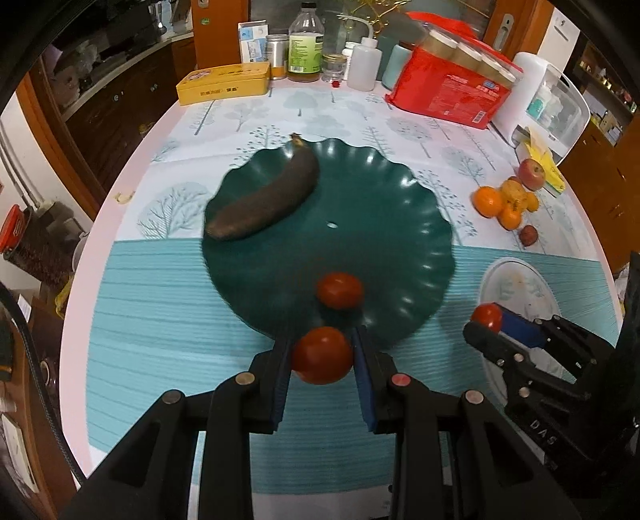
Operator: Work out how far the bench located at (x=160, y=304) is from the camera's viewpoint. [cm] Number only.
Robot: 18.9
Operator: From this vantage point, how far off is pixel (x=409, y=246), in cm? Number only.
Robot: 23.4
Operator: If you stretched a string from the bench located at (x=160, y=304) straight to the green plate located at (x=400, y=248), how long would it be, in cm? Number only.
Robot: 23.4
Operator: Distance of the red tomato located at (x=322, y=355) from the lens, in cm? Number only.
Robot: 10.5
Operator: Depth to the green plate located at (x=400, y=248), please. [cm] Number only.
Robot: 23.3
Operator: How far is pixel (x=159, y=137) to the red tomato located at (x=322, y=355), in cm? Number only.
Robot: 41.9
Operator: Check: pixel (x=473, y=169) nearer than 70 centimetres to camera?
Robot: Yes
